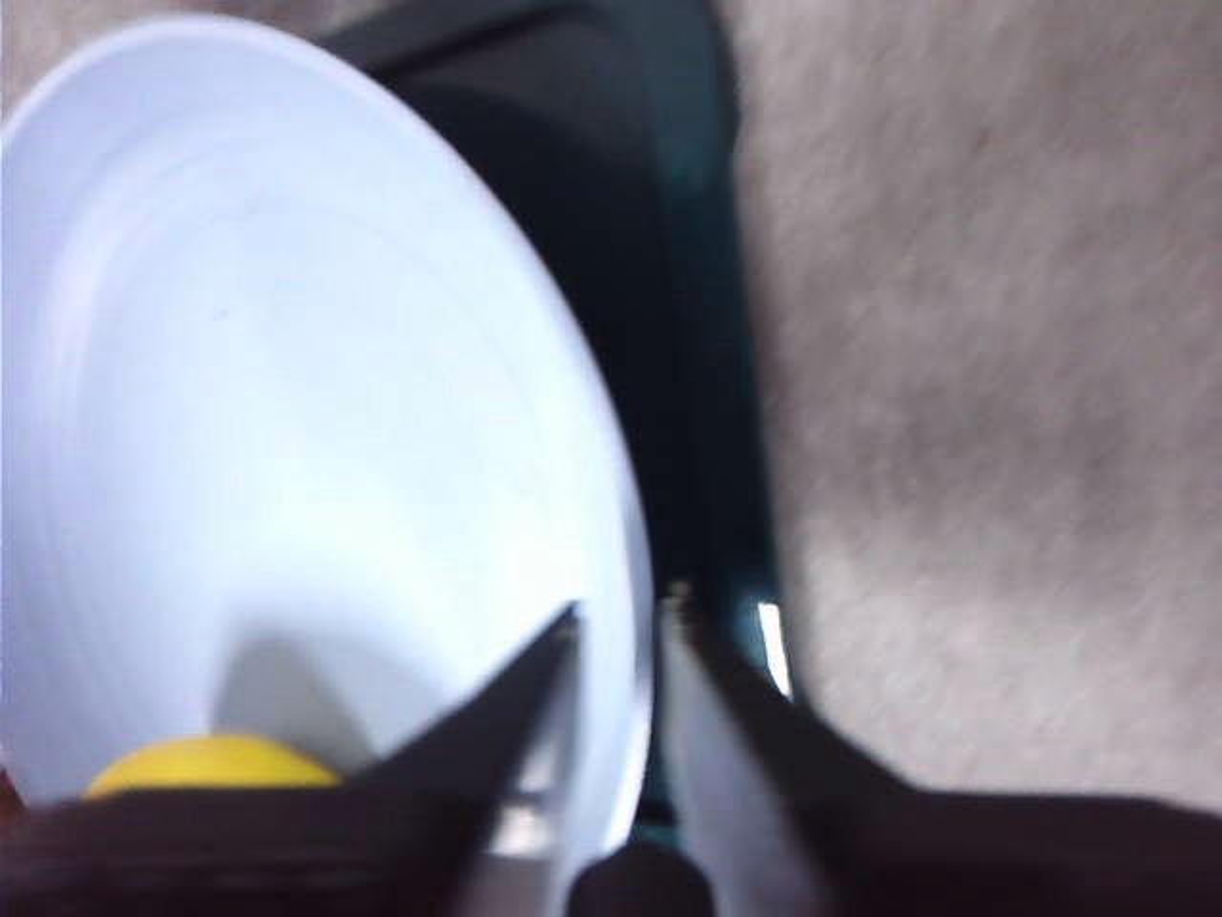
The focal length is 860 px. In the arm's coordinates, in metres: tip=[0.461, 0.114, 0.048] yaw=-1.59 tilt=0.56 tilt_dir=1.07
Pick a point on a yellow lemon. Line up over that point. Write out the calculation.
Yellow lemon: at (209, 765)
Where the gripper would land: (625, 622)
Gap right in the picture ≈ -0.116 m
Gap up in the picture ≈ -0.056 m
Picture right, in the arm's axes = (cos(yaw), sin(yaw)) = (cos(-1.59), sin(-1.59)) = (-0.019, -1.000)
Picture up, in the arm's axes = (-sin(yaw), cos(yaw)) = (1.000, -0.019)
Move = gap right × picture right + gap up × picture up = -0.116 × (-0.019, -1.000) + (-0.056) × (1.000, -0.019) = (-0.054, 0.117) m
New position = tip + move = (0.461, 0.114) + (-0.054, 0.117) = (0.407, 0.231) m
Distance to move = √((-0.054)² + 0.117²) = 0.129 m
Lined up before moving (within 0.02 m)? 0.129 ≥ 0.02, so no
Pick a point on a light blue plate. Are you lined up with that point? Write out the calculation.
Light blue plate: at (285, 383)
Where the gripper would land: (625, 622)
Gap right in the picture ≈ -0.093 m
Gap up in the picture ≈ 0.034 m
Picture right, in the arm's axes = (cos(yaw), sin(yaw)) = (cos(-1.59), sin(-1.59)) = (-0.019, -1.000)
Picture up, in the arm's axes = (-sin(yaw), cos(yaw)) = (1.000, -0.019)
Move = gap right × picture right + gap up × picture up = -0.093 × (-0.019, -1.000) + 0.034 × (1.000, -0.019) = (0.036, 0.092) m
New position = tip + move = (0.461, 0.114) + (0.036, 0.092) = (0.497, 0.206) m
Distance to move = √(0.036² + 0.092²) = 0.099 m
Lined up (within 0.02 m)? 0.099 ≥ 0.02, so no
